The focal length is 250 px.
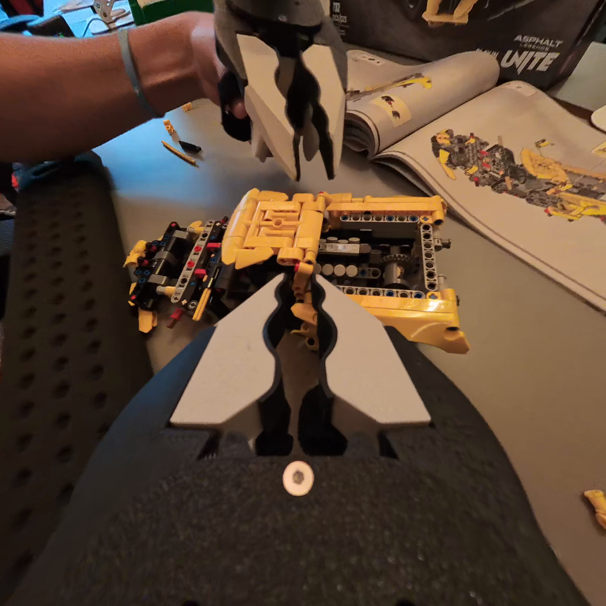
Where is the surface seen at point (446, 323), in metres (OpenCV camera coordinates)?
(0.075, 0.011, 0.133)

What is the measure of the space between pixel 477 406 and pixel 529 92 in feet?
1.14

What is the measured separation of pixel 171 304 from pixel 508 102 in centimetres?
40.4

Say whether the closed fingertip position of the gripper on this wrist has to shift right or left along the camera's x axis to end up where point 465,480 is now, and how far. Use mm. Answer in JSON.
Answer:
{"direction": "right", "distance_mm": 34}

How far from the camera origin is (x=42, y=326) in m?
0.20

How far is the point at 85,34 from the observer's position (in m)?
0.70

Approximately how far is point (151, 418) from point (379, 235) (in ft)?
0.57

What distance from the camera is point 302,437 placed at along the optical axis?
0.522 ft

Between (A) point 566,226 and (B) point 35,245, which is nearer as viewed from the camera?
(A) point 566,226

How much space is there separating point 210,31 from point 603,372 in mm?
380

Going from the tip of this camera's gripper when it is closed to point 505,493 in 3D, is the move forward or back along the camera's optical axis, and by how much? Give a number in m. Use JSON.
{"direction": "back", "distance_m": 0.101}

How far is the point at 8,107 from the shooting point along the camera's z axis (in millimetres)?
240

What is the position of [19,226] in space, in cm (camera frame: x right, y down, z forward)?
(-30.0, -8.1, 26.9)

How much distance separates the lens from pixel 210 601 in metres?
0.04

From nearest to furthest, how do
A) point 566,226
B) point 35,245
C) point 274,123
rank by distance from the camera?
point 274,123, point 566,226, point 35,245

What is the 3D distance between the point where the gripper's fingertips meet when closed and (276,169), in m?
0.21

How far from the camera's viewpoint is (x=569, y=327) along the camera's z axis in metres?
0.17

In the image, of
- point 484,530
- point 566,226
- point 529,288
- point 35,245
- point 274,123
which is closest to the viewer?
point 484,530

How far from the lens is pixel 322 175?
0.941 feet

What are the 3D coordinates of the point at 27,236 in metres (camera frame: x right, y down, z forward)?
(-0.280, -0.067, 0.259)

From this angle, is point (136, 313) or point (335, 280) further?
point (136, 313)

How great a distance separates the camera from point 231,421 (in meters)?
0.06

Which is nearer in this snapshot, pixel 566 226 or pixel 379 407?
pixel 379 407

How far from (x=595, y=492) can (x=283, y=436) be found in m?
0.16

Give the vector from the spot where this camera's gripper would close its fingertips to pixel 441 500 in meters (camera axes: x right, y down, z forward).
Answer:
(0.026, 0.051, -0.106)

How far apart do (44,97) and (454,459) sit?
408mm

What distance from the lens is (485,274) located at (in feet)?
0.66
